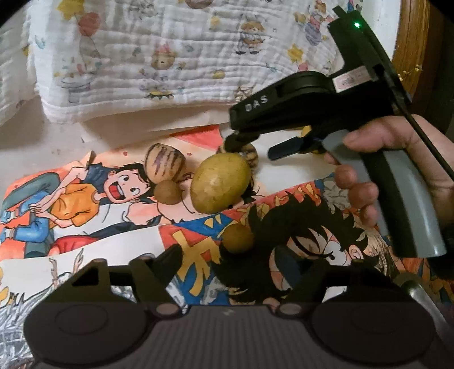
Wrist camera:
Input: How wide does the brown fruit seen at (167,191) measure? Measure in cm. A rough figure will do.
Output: I'd put it at 3 cm.
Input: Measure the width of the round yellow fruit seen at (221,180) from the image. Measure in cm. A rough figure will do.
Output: Close to 5 cm.
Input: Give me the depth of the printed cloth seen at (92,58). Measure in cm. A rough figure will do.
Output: Its depth is about 14 cm.
